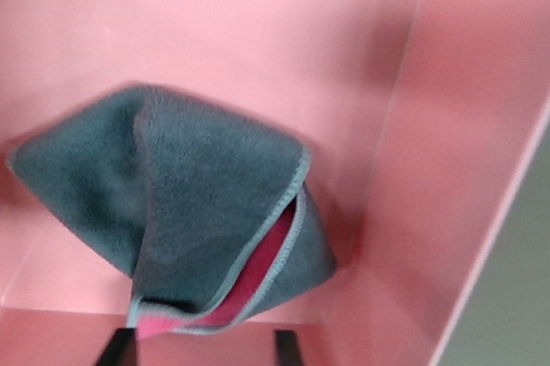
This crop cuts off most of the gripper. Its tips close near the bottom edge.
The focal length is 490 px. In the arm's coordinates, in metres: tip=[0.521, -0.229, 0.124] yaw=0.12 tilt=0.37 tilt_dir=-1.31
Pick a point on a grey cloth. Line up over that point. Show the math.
Grey cloth: pixel (170, 183)
Where the gripper would land: (205, 205)
Error right in the image ≈ -0.016 m
Error up in the image ≈ 0.016 m
Image right, in the arm's axes = (cos(yaw), sin(yaw)) = (cos(0.12), sin(0.12)) = (0.993, 0.120)
Image up, in the arm's axes = (-sin(yaw), cos(yaw)) = (-0.120, 0.993)
Move = error right × image right + error up × image up = -0.016 × (0.993, 0.120) + 0.016 × (-0.120, 0.993) = (-0.018, 0.014) m
Goal = tip + move = (0.521, -0.229) + (-0.018, 0.014) = (0.503, -0.215) m
Length of the move = √((-0.018)² + 0.014²) = 0.023 m
Lined up before the move (within 0.02 m)? 0.023 ≥ 0.02, so no
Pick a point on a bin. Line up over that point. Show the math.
Bin: pixel (401, 20)
Where the gripper would land: (205, 205)
Error right in the image ≈ 0.100 m
Error up in the image ≈ 0.087 m
Image right, in the arm's axes = (cos(yaw), sin(yaw)) = (cos(0.12), sin(0.12)) = (0.993, 0.120)
Image up, in the arm's axes = (-sin(yaw), cos(yaw)) = (-0.120, 0.993)
Move = error right × image right + error up × image up = 0.100 × (0.993, 0.120) + 0.087 × (-0.120, 0.993) = (0.089, 0.098) m
Goal = tip + move = (0.521, -0.229) + (0.089, 0.098) = (0.610, -0.131) m
Length of the move = √(0.089² + 0.098²) = 0.132 m
Lined up before the move (within 0.02 m)? 0.132 ≥ 0.02, so no
